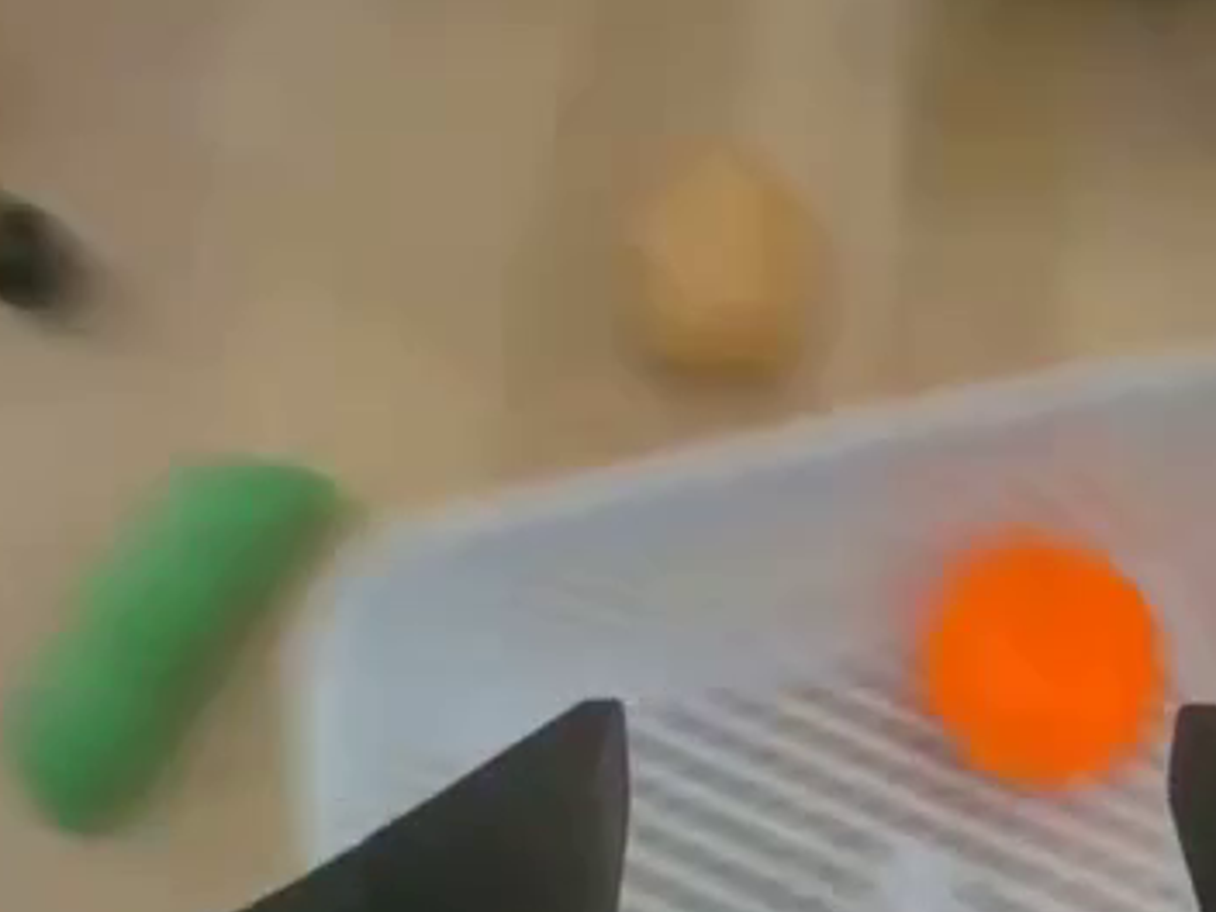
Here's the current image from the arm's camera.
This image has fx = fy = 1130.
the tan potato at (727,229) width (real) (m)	0.045
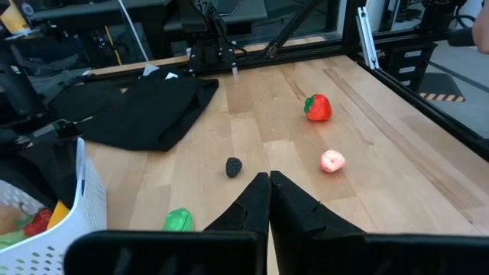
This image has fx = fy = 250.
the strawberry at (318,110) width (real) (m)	0.044
